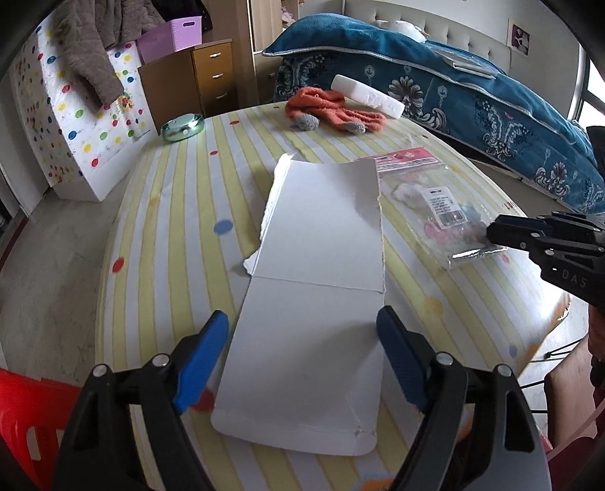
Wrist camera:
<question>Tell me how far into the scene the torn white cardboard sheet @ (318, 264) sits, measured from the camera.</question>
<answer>About 0.142 m</answer>
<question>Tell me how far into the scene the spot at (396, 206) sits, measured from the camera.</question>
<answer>About 0.175 m</answer>
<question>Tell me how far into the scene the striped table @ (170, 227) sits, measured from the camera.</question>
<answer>About 0.168 m</answer>
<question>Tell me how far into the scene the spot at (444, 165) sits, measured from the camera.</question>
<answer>About 0.218 m</answer>
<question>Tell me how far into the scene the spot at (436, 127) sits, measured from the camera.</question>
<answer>About 0.466 m</answer>
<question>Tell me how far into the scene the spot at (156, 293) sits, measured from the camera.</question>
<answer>About 0.132 m</answer>
